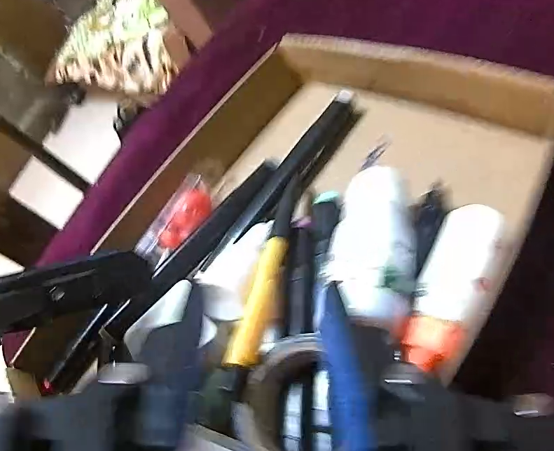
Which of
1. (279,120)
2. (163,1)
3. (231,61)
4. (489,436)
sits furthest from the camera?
(163,1)

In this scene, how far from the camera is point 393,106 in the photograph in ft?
0.81

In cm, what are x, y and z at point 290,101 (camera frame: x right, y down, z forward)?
(1.0, -8.8, 29.8)

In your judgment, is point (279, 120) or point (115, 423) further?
point (279, 120)

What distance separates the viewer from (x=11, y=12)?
240.6 cm

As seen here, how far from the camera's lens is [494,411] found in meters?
0.08

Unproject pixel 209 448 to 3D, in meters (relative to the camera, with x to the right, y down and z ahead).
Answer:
(-0.026, 0.088, 0.152)

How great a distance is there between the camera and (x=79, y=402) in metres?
0.08

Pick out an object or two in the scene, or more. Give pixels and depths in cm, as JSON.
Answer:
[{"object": "shallow cardboard tray", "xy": [419, 66], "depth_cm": 22.0}, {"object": "long black marker", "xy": [266, 189], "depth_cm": 23.6}, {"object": "yellow-barrelled pen", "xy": [262, 294], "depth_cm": 18.0}]

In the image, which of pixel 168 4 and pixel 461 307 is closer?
pixel 461 307

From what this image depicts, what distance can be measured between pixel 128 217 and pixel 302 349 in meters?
0.15

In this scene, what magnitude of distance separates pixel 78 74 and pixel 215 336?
94.35 inches

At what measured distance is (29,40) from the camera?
8.477 ft

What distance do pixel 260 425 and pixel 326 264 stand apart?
73mm

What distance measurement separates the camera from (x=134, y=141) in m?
0.37

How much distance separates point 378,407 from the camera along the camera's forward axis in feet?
0.27

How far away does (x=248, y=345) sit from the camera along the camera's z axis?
0.547ft

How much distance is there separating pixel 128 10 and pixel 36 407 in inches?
77.55
